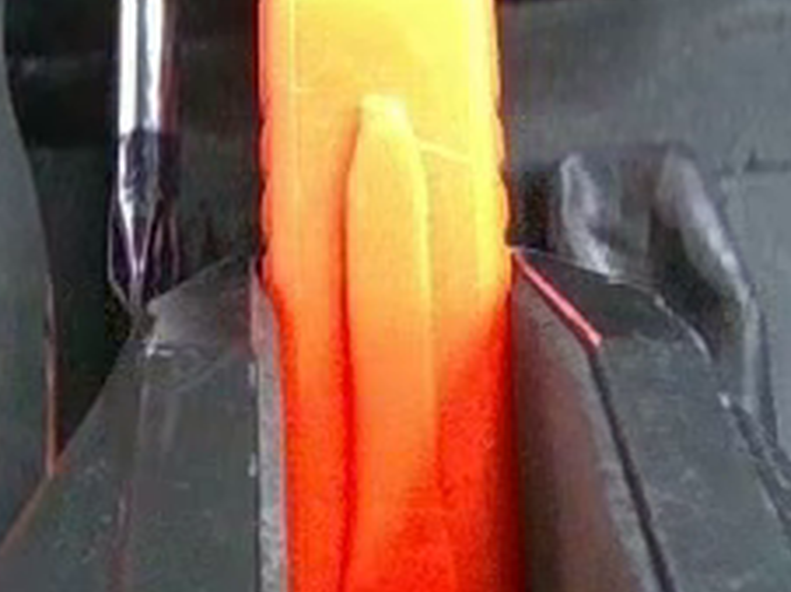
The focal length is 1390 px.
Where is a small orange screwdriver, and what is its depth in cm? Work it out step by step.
Pixel: (379, 19)
Endpoints: (265, 110), (499, 97)
Size in pixels = sqrt((499 - 265)^2 + (110 - 97)^2) = 234 px
Real size ≈ 1.6 cm
Depth = focal length * real size / size in pixels = 1390 * 1.6 / 234 = 9.5 cm
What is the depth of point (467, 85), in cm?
9.0
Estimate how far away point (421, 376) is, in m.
0.087
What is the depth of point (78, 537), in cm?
6.8
